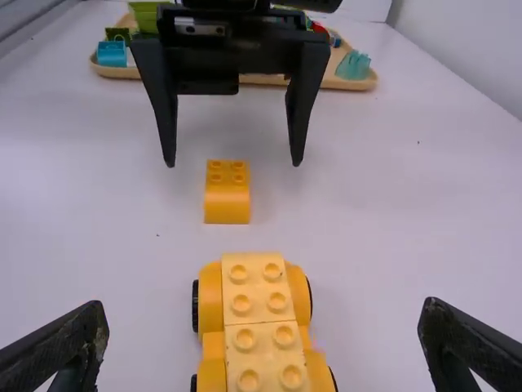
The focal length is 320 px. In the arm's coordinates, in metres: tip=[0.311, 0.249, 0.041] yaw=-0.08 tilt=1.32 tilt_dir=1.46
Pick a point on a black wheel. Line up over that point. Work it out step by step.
Black wheel: pixel (196, 282)
Going straight down, the gripper lands at: (253, 370)
Error right in the picture ≈ -0.029 m
Error up in the picture ≈ 0.047 m
Picture right, in the arm's axes = (cos(yaw), sin(yaw)) = (cos(-0.08), sin(-0.08)) = (0.997, -0.080)
Picture up, in the arm's axes = (-sin(yaw), cos(yaw)) = (0.080, 0.997)
Move = error right * picture right + error up * picture up = -0.029 * (0.997, -0.080) + 0.047 * (0.080, 0.997) = (-0.025, 0.049) m
Goal = tip + move = (0.311, 0.249) + (-0.025, 0.049) = (0.286, 0.298) m
Length of the move = sqrt((-0.025)^2 + 0.049^2) = 0.055 m
Already lined up (within 0.02 m)? 0.055 >= 0.02, so no
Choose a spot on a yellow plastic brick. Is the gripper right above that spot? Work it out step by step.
Yellow plastic brick: pixel (227, 185)
Going straight down, the gripper lands at: (253, 370)
Error right in the picture ≈ -0.021 m
Error up in the picture ≈ 0.131 m
Picture right, in the arm's axes = (cos(yaw), sin(yaw)) = (cos(-0.08), sin(-0.08)) = (0.997, -0.080)
Picture up, in the arm's axes = (-sin(yaw), cos(yaw)) = (0.080, 0.997)
Move = error right * picture right + error up * picture up = -0.021 * (0.997, -0.080) + 0.131 * (0.080, 0.997) = (-0.010, 0.132) m
Goal = tip + move = (0.311, 0.249) + (-0.010, 0.132) = (0.301, 0.381) m
Length of the move = sqrt((-0.010)^2 + 0.132^2) = 0.132 m
Lined up (within 0.02 m)? 0.132 >= 0.02, so no
